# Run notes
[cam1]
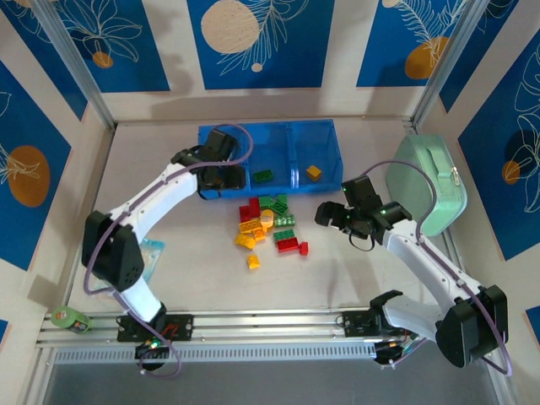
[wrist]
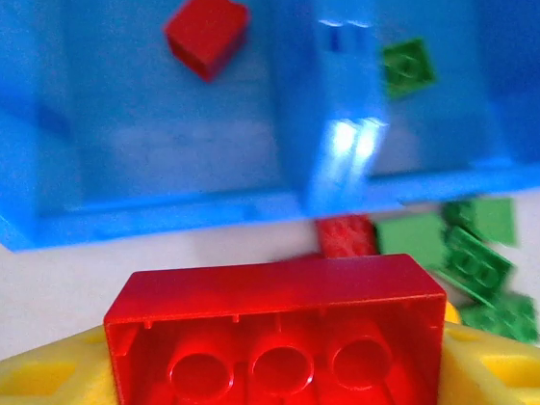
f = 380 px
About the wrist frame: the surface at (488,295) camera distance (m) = 0.240
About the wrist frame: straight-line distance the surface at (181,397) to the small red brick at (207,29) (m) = 0.194
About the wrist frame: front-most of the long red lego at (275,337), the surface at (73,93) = long red lego at (275,337)
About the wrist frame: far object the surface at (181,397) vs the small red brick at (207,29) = small red brick at (207,29)
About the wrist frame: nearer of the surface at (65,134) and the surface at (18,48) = surface at (18,48)
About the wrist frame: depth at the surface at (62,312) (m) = 0.229
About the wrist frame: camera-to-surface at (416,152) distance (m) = 0.255
